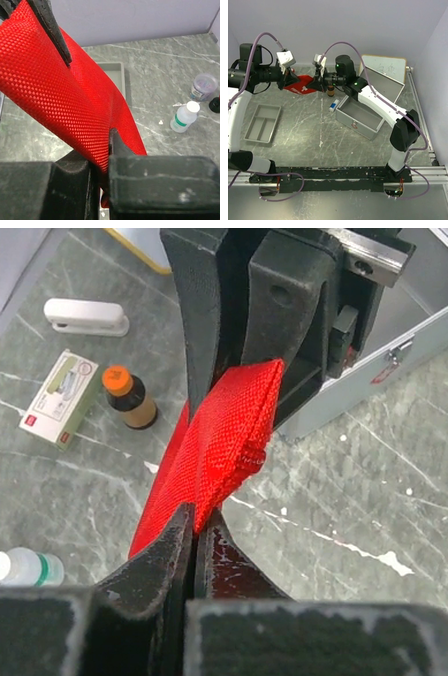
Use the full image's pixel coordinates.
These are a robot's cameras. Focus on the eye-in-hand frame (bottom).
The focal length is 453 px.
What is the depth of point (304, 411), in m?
0.454
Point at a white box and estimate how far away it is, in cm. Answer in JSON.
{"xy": [59, 401], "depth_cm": 54.1}
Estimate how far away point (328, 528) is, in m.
0.502
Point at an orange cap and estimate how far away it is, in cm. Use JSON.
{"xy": [117, 378], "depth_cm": 47.2}
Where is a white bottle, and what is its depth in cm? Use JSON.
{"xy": [21, 566], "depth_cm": 44.2}
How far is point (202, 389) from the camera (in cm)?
18.2
